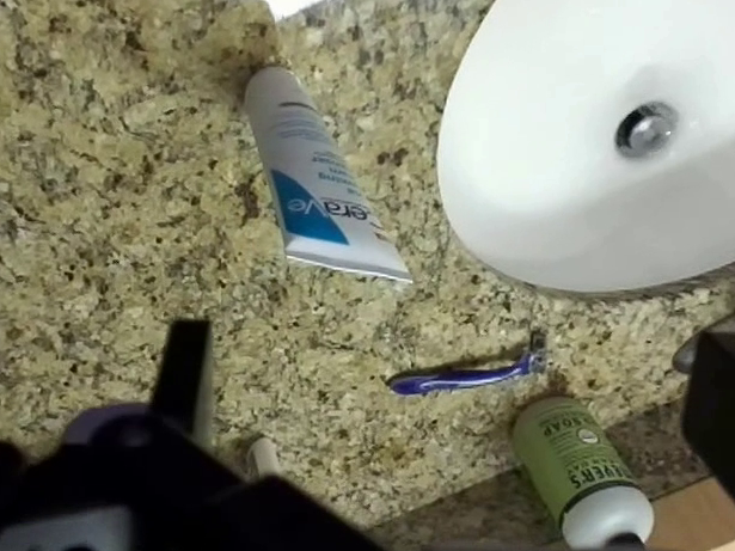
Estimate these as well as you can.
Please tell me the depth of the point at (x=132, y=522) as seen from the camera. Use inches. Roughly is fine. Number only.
4
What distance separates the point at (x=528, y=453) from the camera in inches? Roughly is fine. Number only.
29
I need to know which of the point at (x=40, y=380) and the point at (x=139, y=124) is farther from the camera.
point at (x=40, y=380)
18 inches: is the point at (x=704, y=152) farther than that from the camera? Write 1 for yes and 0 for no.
1
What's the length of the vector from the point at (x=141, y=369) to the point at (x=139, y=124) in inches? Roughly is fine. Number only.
8
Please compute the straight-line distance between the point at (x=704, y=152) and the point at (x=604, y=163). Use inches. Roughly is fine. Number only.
3
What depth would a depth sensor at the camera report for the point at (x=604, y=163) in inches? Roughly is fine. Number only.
25
